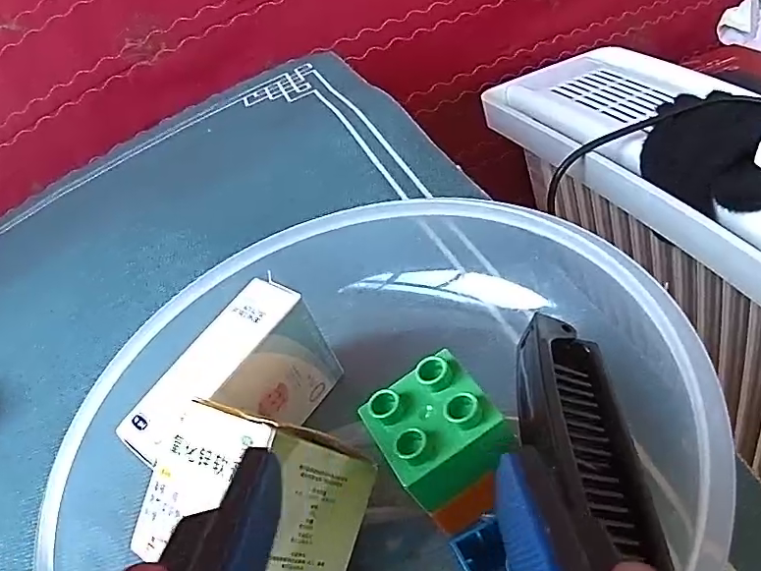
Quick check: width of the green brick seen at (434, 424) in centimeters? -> Roughly 3.1cm
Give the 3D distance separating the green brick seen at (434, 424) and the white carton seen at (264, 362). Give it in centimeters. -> Roughly 6.5cm
